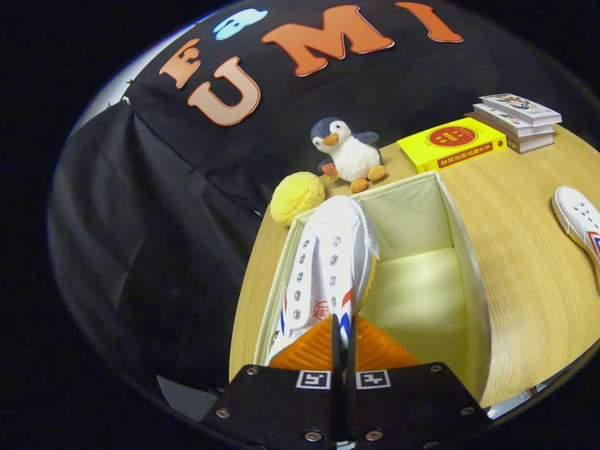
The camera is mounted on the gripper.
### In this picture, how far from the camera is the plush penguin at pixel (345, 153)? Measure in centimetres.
about 46.5 centimetres

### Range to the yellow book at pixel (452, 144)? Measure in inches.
about 13.6 inches

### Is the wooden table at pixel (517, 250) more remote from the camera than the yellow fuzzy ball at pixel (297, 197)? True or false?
false

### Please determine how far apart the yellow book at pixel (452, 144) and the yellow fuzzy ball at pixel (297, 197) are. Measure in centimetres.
about 40.9 centimetres

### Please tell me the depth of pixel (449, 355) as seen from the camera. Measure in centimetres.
about 14.5 centimetres

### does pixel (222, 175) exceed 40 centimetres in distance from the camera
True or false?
true

